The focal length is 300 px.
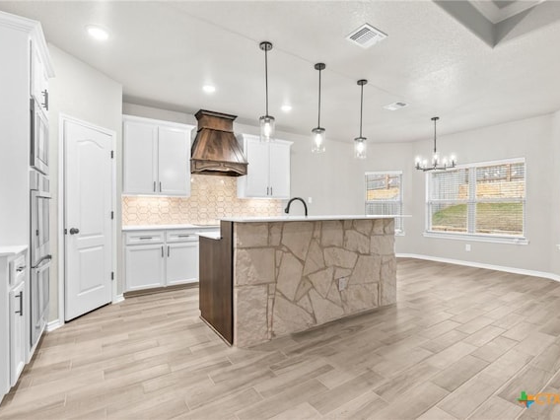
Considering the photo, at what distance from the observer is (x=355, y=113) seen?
515 centimetres

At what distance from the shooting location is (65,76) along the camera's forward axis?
10.6 ft

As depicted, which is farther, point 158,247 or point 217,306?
point 158,247

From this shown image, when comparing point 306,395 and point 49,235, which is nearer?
point 306,395

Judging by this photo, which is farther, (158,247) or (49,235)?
(158,247)

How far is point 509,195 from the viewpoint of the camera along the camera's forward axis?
5756mm

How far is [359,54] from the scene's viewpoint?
3119mm

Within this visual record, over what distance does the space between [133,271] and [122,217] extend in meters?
0.89

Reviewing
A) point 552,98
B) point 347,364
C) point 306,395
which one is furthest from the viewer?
point 552,98

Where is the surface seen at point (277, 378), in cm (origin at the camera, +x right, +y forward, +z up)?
(-2, 219, -121)

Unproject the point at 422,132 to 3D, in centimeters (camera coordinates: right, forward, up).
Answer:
(303, 640, 165)

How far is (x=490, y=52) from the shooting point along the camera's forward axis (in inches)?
120

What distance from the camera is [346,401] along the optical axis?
1.91 metres

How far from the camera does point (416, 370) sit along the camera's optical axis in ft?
7.44

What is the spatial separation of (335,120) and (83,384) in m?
5.07

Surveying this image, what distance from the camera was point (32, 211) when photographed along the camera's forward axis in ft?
8.06

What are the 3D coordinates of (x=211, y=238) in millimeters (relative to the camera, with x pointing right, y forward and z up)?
(-698, 3118, -286)

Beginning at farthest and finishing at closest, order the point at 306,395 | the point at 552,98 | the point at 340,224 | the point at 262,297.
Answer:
the point at 552,98, the point at 340,224, the point at 262,297, the point at 306,395

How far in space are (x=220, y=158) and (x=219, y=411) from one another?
12.3 feet

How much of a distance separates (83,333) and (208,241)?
146 cm

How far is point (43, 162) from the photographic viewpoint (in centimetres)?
282

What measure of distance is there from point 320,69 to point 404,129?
344cm

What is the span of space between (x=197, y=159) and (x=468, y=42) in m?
3.72
